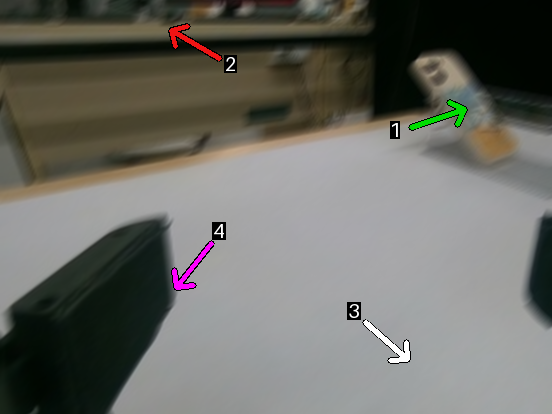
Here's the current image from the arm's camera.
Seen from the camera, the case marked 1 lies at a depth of 0.45 m.
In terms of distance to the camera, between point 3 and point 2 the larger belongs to point 2.
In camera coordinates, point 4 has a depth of 0.26 m.
